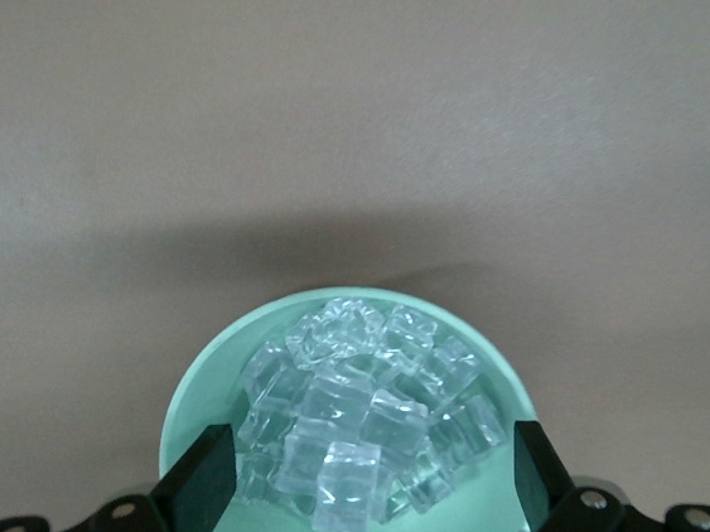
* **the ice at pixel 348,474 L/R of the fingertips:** left
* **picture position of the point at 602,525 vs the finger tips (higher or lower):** lower
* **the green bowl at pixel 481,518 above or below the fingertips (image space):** below
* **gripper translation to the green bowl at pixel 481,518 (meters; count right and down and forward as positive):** +0.04, +0.05, +0.02
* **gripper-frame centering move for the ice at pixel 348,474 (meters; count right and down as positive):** -0.01, +0.03
